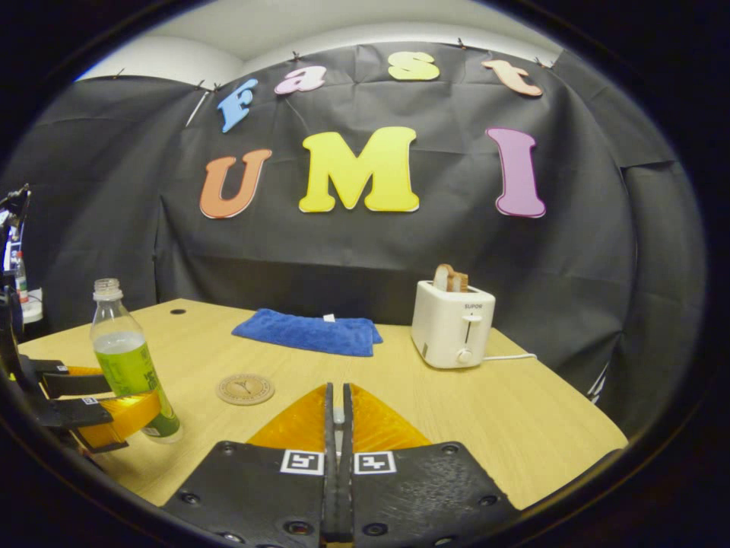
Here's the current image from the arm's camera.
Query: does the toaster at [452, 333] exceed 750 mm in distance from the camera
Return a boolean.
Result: False
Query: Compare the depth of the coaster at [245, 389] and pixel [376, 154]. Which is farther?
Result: Pixel [376, 154]
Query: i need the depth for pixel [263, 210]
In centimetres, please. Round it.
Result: Approximately 79 cm
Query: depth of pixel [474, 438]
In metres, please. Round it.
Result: Approximately 0.23 m
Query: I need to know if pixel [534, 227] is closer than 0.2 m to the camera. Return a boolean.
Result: False
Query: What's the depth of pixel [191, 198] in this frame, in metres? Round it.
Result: Approximately 0.87 m
